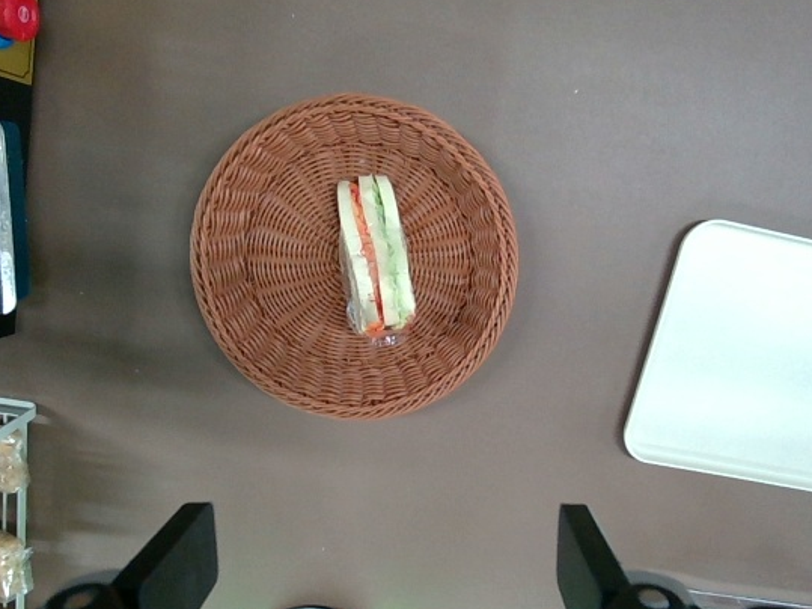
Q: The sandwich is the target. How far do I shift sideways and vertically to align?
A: Left 3.7 cm; up 5.9 cm
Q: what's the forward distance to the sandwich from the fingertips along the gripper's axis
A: Approximately 34.9 cm
